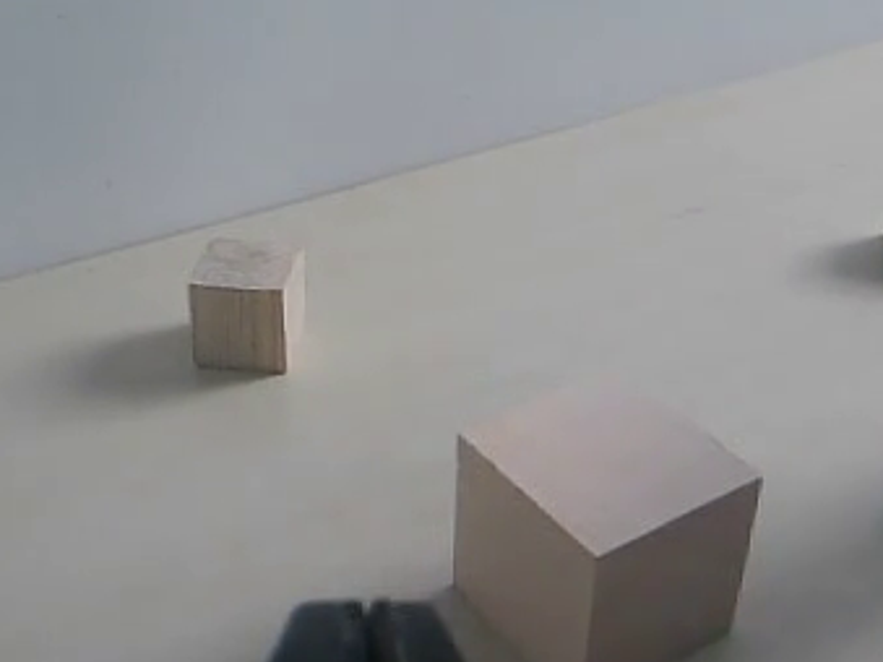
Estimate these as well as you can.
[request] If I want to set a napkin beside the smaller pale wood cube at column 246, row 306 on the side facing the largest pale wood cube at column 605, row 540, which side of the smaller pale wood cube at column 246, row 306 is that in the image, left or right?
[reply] right
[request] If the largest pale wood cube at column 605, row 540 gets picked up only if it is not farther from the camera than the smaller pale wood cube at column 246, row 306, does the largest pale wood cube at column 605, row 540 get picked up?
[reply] yes
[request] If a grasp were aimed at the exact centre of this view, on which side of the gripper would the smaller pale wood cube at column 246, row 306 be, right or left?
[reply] left
